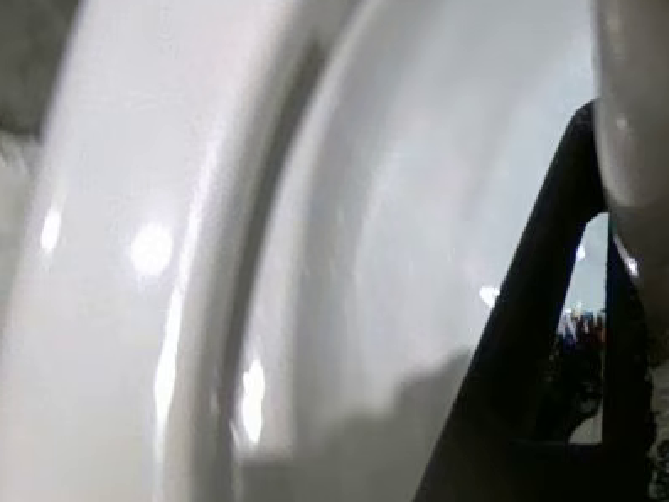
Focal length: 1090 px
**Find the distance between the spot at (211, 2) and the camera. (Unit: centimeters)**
28.5 cm or so.

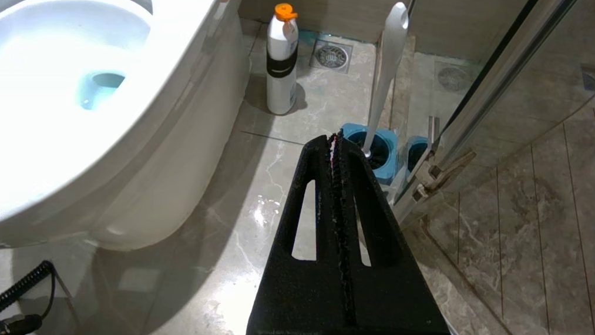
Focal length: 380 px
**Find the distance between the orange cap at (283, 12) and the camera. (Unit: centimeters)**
65.6 cm or so.

